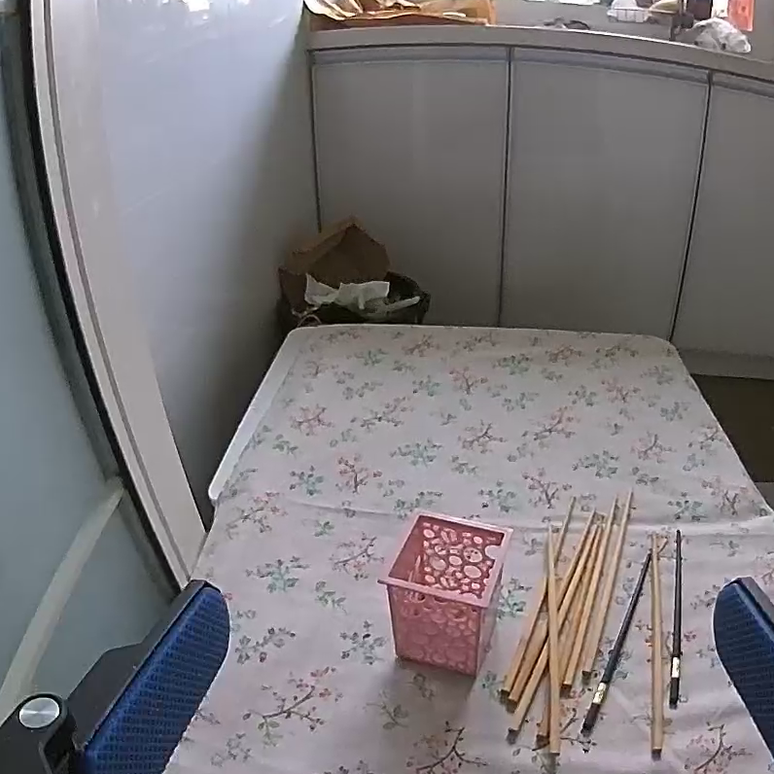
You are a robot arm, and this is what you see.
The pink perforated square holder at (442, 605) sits 39.6 cm from the camera.
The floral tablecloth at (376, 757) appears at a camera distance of 37.6 cm.
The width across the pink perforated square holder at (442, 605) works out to 7.7 cm.
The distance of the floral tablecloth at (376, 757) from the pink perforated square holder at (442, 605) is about 12.6 cm.
